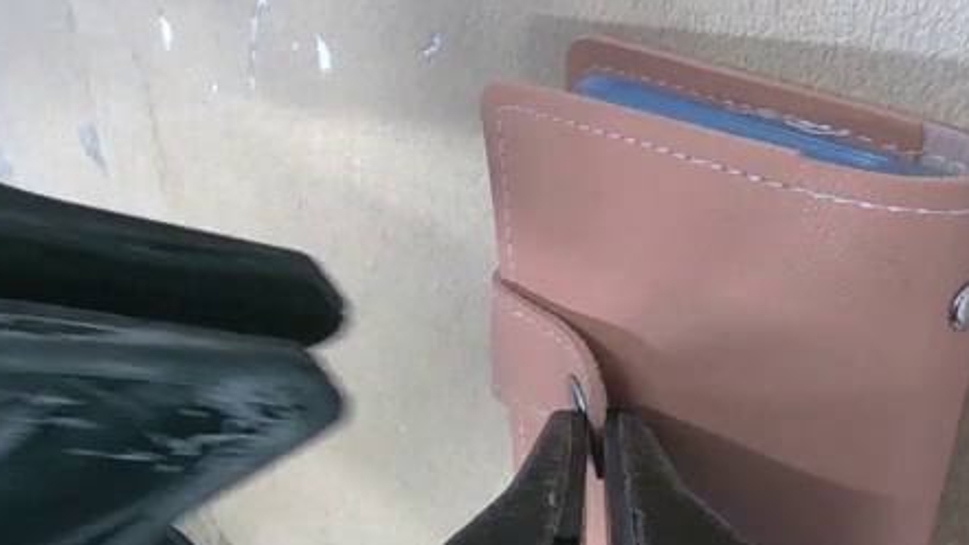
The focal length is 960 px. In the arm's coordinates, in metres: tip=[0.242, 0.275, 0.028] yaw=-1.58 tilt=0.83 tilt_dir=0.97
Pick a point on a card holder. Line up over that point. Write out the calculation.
Card holder: at (754, 225)
Spot straight below the gripper: (683, 376)
Gap right in the image ≈ 0.026 m
Gap up in the image ≈ 0.040 m
Image right, in the arm's axes = (cos(yaw), sin(yaw)) = (cos(-1.58), sin(-1.58)) = (-0.009, -1.000)
Image up, in the arm's axes = (-sin(yaw), cos(yaw)) = (1.000, -0.009)
Move = gap right × image right + gap up × image up = 0.026 × (-0.009, -1.000) + 0.040 × (1.000, -0.009) = (0.040, -0.026) m
Target = tip + move = (0.242, 0.275) + (0.040, -0.026) = (0.282, 0.249) m
Length of the move = √(0.040² + (-0.026)²) = 0.048 m
Lined up before the move (within 0.02 m)? 0.048 ≥ 0.02, so no
